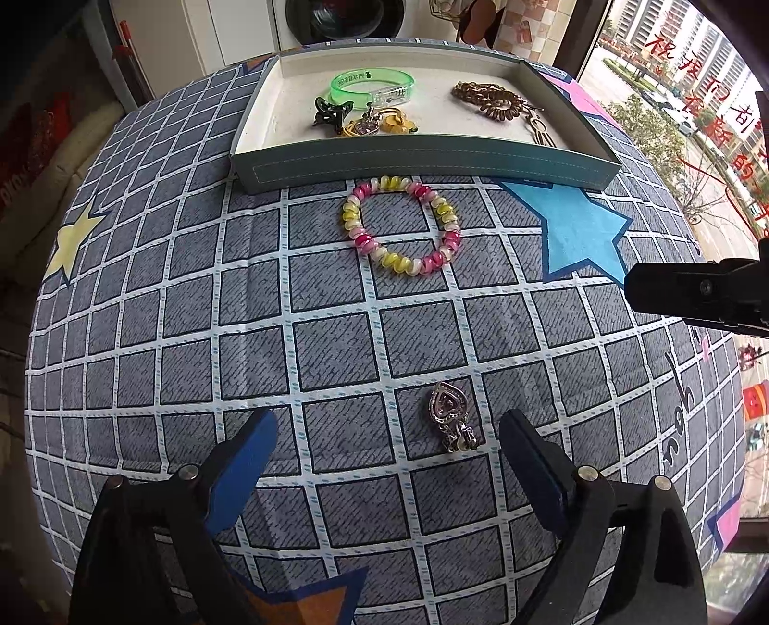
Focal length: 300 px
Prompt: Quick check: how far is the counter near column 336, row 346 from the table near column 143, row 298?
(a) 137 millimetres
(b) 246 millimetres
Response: (a) 137 millimetres

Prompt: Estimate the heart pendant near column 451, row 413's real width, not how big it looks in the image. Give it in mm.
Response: 16 millimetres

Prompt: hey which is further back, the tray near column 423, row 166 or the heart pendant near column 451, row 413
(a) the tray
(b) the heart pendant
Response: (a) the tray

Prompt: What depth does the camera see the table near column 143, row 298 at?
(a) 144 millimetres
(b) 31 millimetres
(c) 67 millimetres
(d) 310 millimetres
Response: (a) 144 millimetres

